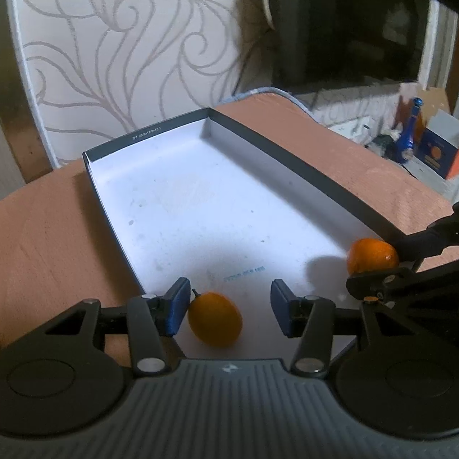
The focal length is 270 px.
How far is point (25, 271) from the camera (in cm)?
20.5
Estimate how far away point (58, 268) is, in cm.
21.0
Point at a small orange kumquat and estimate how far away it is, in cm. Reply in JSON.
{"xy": [216, 318], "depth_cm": 14.0}
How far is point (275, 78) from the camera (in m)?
0.496
